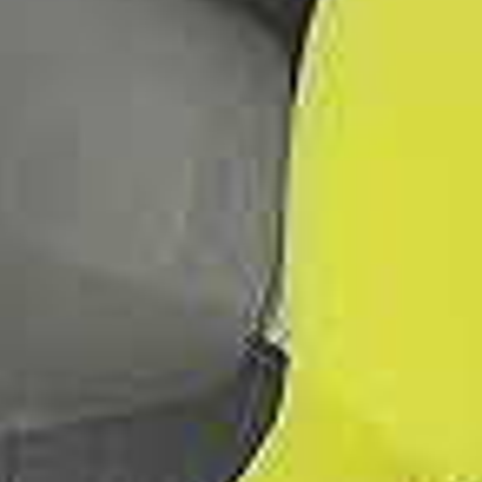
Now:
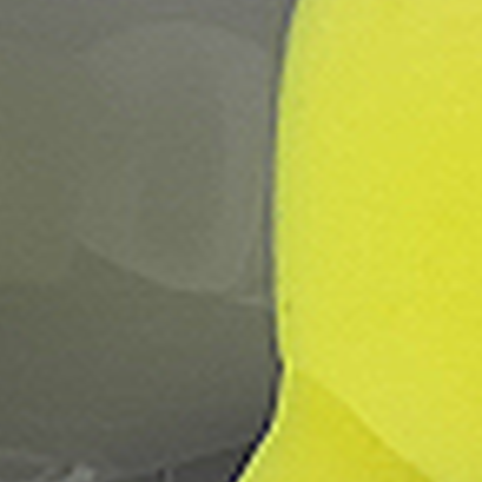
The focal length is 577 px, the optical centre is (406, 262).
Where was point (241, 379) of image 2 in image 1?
[167, 344]
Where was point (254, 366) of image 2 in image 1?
[178, 334]
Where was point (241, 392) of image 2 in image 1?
[167, 355]
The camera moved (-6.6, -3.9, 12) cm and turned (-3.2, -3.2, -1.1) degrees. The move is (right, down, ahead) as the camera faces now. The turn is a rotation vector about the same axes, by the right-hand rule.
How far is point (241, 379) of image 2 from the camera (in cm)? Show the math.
Same point in image 1: (167, 344)
Lens distortion: small
Corrected for the turn = (167, 344) rotated by (3.2, 3.2, 1.1) degrees = (204, 306)
Shift in y = 306 − 379 = -73 px
Pixels from centre = 306 − 262 = 44 px
Depth = (focal length × move down − pixels from centre × move ahead) / shift = (577 × (-3.9) − 44 × 12) / (-73) = (-2250.3 − 528) / (-73) = -2778.3 / (-73) = 38.1 cm
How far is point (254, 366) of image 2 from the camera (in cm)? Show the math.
Same point in image 1: (178, 334)
Lens distortion: small
Corrected for the turn = (178, 334) rotated by (3.2, 3.2, 1.1) degrees = (215, 296)
Shift in y = 296 − 366 = -70 px
Pixels from centre = 296 − 262 = 34 px
Depth = (focal length × move down − pixels from centre × move ahead) / shift = (577 × (-3.9) − 34 × 12) / (-70) = (-2250.3 − 408) / (-70) = -2658.3 / (-70) = 38.0 cm
